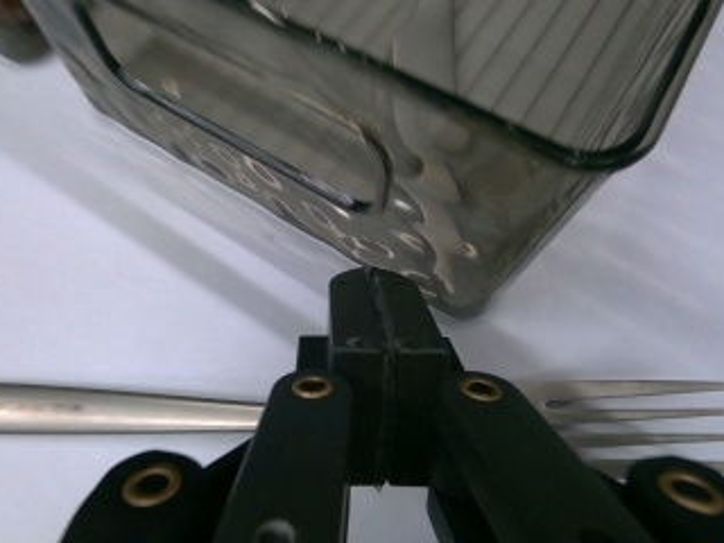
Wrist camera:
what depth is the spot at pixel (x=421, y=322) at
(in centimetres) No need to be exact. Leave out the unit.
8
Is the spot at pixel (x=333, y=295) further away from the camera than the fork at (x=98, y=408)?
no
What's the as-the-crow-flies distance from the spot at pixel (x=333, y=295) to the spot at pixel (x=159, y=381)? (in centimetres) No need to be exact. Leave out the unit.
7
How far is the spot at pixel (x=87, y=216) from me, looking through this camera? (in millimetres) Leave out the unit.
146
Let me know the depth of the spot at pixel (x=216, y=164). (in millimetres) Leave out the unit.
140
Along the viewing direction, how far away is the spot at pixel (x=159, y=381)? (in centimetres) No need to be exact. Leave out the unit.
13
